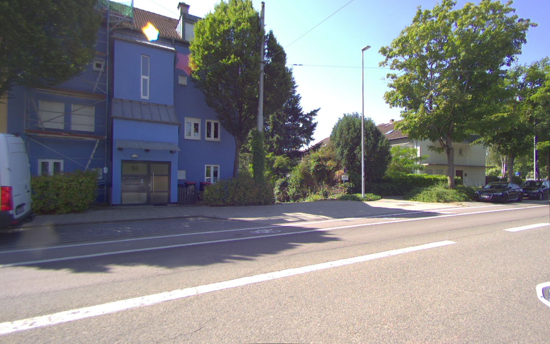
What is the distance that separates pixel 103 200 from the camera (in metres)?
14.6

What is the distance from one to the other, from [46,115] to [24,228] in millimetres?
7836

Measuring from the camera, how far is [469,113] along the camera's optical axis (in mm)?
21147

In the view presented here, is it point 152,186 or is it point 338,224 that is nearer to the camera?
point 338,224

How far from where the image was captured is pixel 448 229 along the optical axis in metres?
7.72

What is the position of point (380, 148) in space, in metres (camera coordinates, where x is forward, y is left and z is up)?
(21.63, -7.93, 1.88)

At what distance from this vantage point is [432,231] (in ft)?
24.2

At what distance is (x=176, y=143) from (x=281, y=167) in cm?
1891

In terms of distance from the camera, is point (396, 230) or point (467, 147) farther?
point (467, 147)

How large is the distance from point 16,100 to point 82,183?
6021 mm

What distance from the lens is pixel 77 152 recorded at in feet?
46.7

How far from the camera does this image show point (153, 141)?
13.7 meters

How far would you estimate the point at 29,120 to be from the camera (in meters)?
13.3

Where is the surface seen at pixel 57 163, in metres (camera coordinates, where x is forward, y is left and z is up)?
(14.18, 11.04, 0.50)

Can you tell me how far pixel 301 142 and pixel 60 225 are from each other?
30.0 metres

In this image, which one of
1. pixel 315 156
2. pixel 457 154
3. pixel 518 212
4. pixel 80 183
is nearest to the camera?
pixel 80 183

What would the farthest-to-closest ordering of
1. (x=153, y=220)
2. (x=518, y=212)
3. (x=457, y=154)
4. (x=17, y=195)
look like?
(x=457, y=154)
(x=518, y=212)
(x=153, y=220)
(x=17, y=195)

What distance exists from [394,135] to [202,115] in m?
27.4

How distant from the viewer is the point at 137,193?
13398mm

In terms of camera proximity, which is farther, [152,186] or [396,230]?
[152,186]

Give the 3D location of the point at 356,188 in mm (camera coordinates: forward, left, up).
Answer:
(21830, -6116, -1071)

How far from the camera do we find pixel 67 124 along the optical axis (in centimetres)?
1402

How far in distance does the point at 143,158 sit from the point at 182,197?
2594 mm
